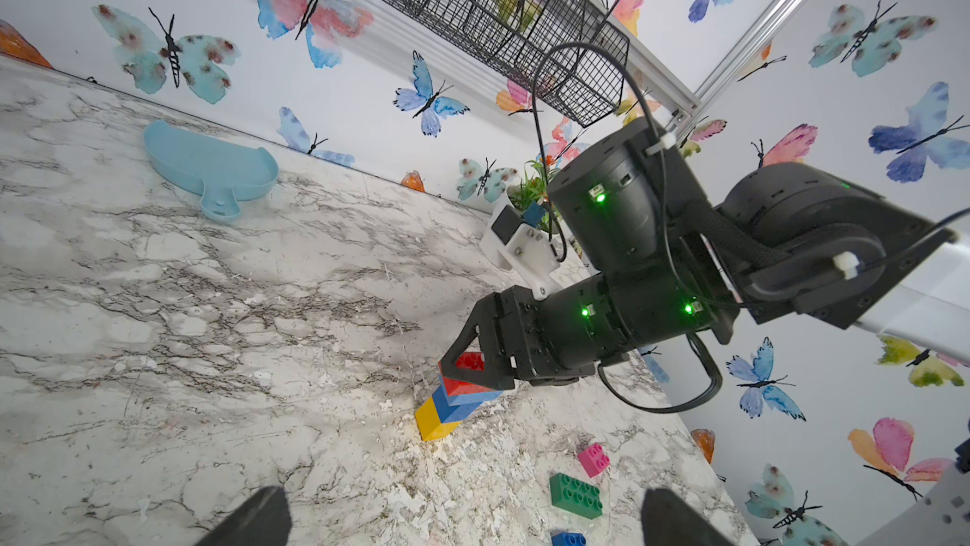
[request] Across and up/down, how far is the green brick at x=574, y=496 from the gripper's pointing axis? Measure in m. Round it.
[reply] 0.14 metres to the right and 0.31 metres down
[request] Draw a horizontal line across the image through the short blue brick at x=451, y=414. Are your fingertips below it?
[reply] yes
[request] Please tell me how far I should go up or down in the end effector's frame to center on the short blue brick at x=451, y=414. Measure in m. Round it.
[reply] 0.17 metres down
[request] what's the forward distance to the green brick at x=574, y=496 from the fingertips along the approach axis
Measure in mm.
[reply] 229 millimetres
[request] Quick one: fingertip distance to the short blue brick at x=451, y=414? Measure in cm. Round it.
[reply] 27 centimetres
